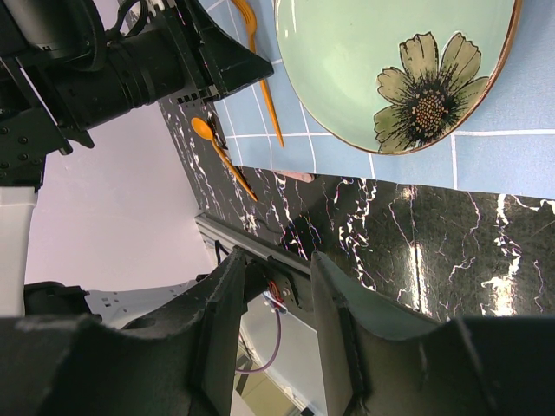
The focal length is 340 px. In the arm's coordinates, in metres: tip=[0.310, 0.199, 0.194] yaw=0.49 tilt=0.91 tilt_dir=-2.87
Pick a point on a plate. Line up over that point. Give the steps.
Plate: at (390, 74)
Where the gripper would land: (479, 133)
Offset right in the image ≈ -0.075 m
Offset up in the image ≈ 0.025 m
Image right, in the arm's axes = (cos(yaw), sin(yaw)) = (cos(0.49), sin(0.49)) = (0.882, 0.471)
Image up, in the arm's axes = (-sin(yaw), cos(yaw)) = (-0.471, 0.882)
Move = offset right × image right + offset up × image up = -0.075 × (0.882, 0.471) + 0.025 × (-0.471, 0.882) = (-0.078, -0.013) m
Goal = tip + move = (0.310, 0.199) + (-0.078, -0.013) = (0.232, 0.186) m
Length of the move = √((-0.078)² + (-0.013)²) = 0.079 m
Lined up to begin with (within 0.02 m)? 0.079 ≥ 0.02, so no
